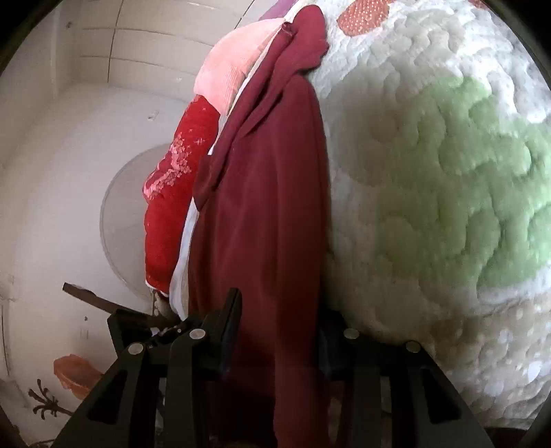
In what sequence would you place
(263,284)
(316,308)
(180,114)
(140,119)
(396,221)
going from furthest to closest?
(180,114)
(140,119)
(263,284)
(316,308)
(396,221)

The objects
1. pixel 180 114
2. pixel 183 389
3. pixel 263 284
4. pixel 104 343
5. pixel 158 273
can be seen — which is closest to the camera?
pixel 183 389

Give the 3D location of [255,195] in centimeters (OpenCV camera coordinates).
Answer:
(-1.4, -3.5, 17.4)

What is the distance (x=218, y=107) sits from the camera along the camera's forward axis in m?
0.612

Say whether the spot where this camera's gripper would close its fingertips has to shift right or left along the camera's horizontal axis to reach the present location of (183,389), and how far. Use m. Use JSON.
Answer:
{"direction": "left", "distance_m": 0.028}

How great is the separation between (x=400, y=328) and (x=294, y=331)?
1.98 inches

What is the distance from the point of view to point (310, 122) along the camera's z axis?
0.418 feet

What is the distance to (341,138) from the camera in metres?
0.110

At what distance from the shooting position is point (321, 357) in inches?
2.92

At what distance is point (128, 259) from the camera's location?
4.446ft

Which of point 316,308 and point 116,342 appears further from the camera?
point 116,342

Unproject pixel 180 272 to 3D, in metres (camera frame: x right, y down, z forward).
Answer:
(-0.274, 0.102, 0.591)

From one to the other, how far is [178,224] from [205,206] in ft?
1.380

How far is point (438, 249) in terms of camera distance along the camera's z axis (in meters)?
0.057

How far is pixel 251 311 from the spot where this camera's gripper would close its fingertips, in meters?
0.027

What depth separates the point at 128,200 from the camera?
1.463m

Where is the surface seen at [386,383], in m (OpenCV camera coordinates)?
(0.046, 0.058, 0.060)

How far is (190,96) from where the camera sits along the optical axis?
199.8cm

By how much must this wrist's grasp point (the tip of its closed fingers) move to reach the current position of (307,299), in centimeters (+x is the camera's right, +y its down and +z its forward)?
(1.6, -0.7, -3.1)

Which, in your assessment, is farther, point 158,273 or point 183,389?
point 158,273

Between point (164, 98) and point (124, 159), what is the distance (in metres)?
1.072

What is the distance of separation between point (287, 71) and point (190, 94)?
2.569m

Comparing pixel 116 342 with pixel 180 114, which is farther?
pixel 180 114

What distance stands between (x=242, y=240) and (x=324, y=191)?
0.088m

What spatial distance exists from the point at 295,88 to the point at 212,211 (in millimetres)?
206

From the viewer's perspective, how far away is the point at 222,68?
514 mm

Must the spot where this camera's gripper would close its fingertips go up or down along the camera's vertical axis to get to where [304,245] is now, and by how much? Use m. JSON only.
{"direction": "up", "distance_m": 0.032}
